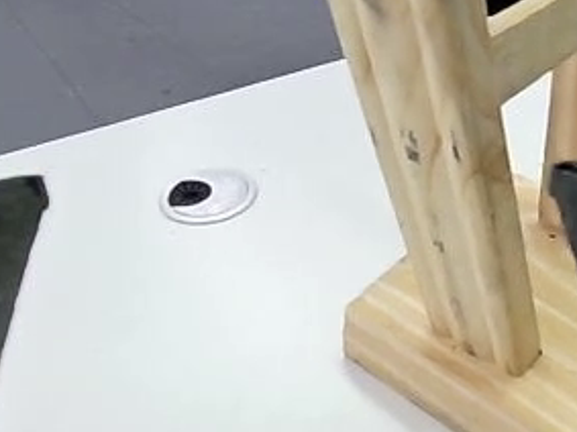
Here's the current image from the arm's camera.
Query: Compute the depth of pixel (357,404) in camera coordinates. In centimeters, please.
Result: 26.6 cm.
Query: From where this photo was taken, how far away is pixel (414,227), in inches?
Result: 8.5 in.
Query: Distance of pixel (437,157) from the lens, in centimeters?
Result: 18.5 cm.
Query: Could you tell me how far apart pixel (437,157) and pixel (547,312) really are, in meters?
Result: 0.111 m.
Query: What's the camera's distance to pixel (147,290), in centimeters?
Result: 32.8 cm.
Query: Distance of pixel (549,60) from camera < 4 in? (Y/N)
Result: N.
